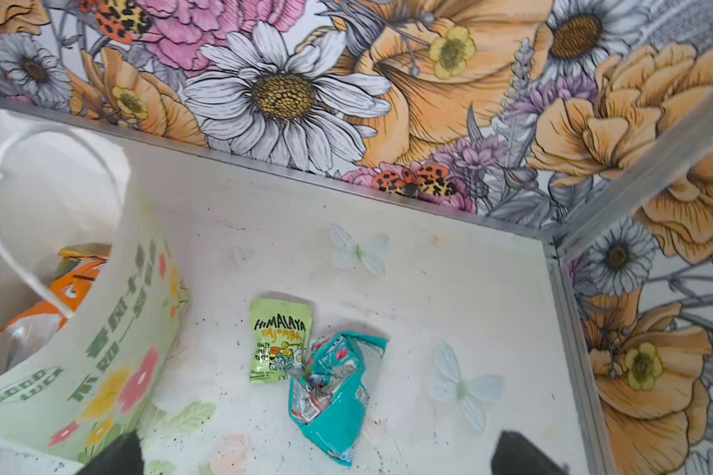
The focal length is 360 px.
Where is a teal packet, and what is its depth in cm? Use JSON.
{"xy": [330, 396], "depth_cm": 40.4}
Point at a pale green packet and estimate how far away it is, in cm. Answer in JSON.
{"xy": [280, 318], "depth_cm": 48.4}
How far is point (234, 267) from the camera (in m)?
0.548
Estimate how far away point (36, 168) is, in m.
0.324
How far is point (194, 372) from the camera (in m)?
0.461
